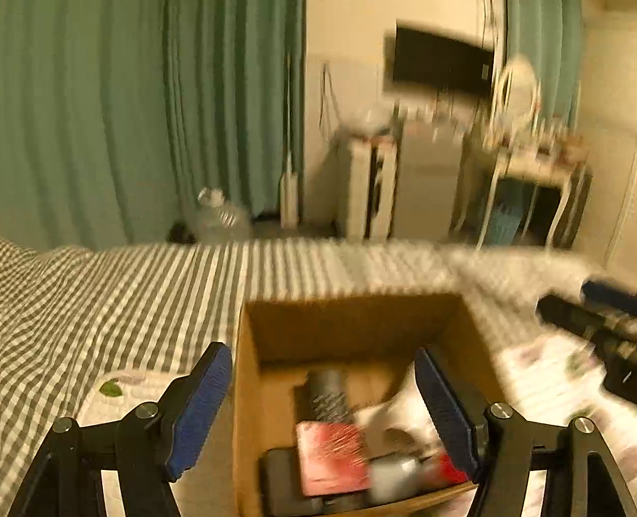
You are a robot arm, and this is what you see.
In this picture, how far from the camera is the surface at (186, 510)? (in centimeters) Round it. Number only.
20
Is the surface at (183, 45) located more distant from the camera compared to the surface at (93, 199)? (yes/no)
Yes
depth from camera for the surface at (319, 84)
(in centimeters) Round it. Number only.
181
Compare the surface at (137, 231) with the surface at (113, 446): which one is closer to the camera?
surface at (113, 446)
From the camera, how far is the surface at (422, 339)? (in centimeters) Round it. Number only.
35
